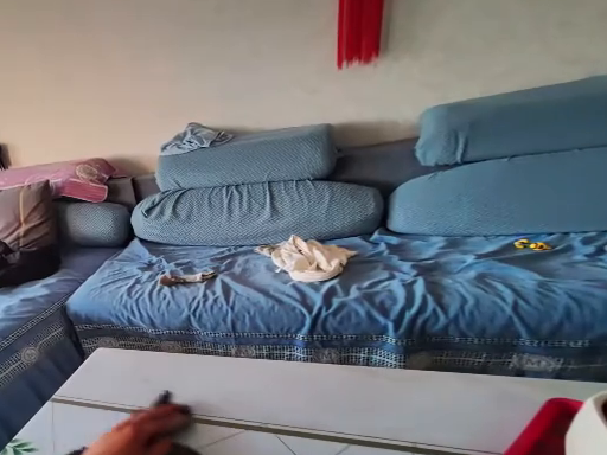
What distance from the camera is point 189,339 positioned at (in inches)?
36.45

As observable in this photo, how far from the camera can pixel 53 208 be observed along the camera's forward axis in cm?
129.2

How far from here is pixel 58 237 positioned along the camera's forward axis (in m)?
1.274

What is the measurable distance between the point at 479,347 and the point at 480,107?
35.18 inches

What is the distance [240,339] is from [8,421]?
652 millimetres

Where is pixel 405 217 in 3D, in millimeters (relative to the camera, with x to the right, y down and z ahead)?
(296, -24, 1406)

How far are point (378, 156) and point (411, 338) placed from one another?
82.5 centimetres

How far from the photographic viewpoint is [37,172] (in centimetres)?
132.4

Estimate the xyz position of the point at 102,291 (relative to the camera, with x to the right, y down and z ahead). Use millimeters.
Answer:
(-574, 234, 958)

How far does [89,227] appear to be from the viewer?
1327mm

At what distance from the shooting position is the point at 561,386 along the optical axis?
23.29 inches

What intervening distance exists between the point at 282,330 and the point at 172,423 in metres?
0.509

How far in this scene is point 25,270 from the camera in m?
1.049

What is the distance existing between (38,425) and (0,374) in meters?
0.415

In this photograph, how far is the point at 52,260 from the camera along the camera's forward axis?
3.828ft

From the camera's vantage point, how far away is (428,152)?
1395 mm

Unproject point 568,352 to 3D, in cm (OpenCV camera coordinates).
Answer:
(51.3, 35.4, 93.3)

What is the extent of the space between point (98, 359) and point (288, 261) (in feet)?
2.231
